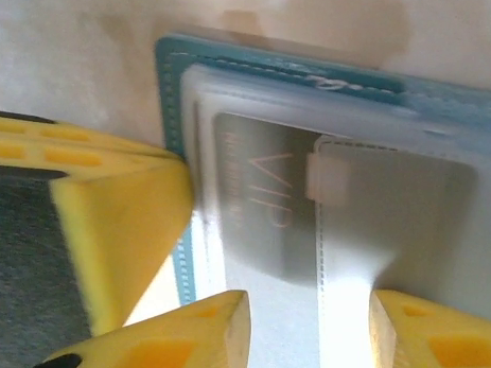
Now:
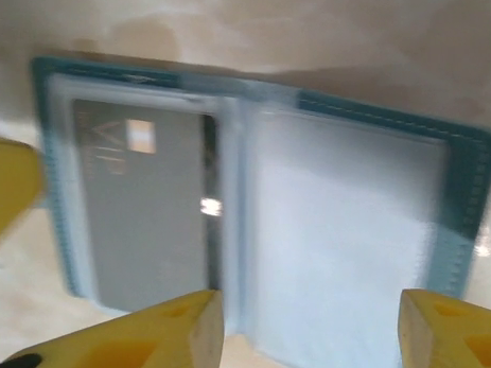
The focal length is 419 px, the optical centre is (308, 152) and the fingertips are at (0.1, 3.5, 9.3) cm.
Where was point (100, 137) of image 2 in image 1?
[258, 172]
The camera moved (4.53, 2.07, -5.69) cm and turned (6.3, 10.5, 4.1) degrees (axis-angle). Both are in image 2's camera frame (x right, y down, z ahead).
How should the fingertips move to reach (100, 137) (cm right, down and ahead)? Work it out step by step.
In image 1: (258, 172)
Lens distortion: small
Corrected for the turn = (258, 172) rotated by (-6.3, -10.5, -4.1) degrees = (180, 227)
Disparity in y = 227 - 137 = 90 px
Pixels from centre = 227 - 152 = 75 px
Depth = (focal length * move down - pixels from centre * move ahead) / disparity = (419 * 2.07 - 75 * (-5.69)) / 90 = (867.33 - (-426.75)) / 90 = 1294.08 / 90 = 14.4 cm
Right of the camera = (x - centre x) * depth / focal length = (100 - 308) * 14.4 / 419 = -7.1 cm
Down from the camera = (y - centre y) * depth / focal length = (137 - 152) * 14.4 / 419 = -0.5 cm
From the fingertips = (right, down, depth) - fingertips = (-7.1, -0.5, 14.4) - (0.1, 3.5, 9.3) = (-7.2, -4.0, 5.1) cm
Between the fingers? no
